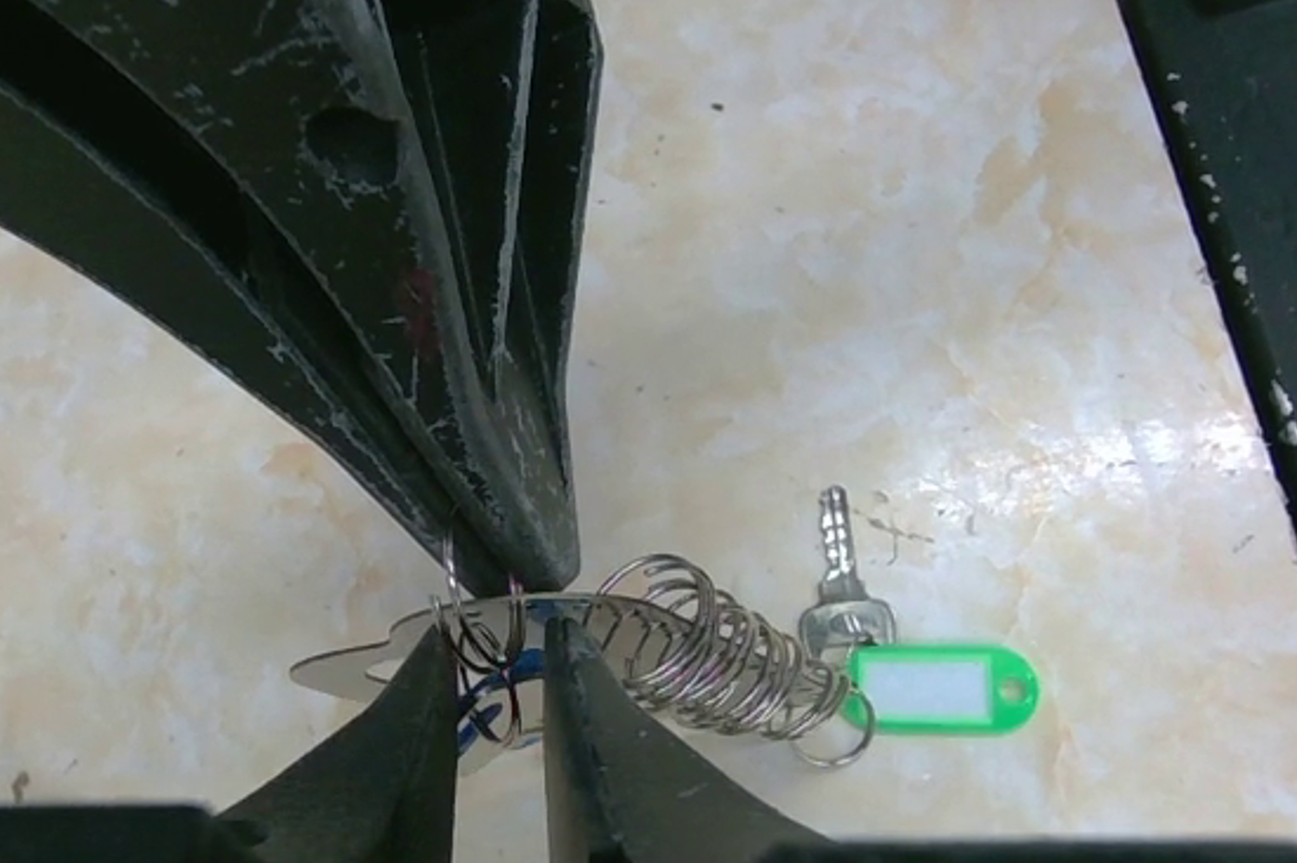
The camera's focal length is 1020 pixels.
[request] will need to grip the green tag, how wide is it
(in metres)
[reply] Approximately 0.022 m
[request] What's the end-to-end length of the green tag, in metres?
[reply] Approximately 0.044 m
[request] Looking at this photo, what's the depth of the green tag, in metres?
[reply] Approximately 0.262 m
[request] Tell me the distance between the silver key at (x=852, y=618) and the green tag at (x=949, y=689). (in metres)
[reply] Approximately 0.030 m
